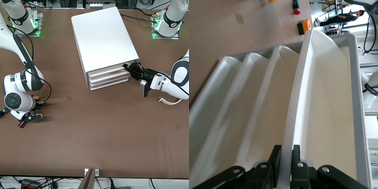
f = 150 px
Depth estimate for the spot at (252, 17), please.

48.5 centimetres

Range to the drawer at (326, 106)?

22.8 centimetres

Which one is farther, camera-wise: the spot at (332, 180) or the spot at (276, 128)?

The spot at (276, 128)

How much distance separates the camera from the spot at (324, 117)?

21.8 centimetres

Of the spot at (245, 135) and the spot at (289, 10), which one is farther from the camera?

The spot at (289, 10)

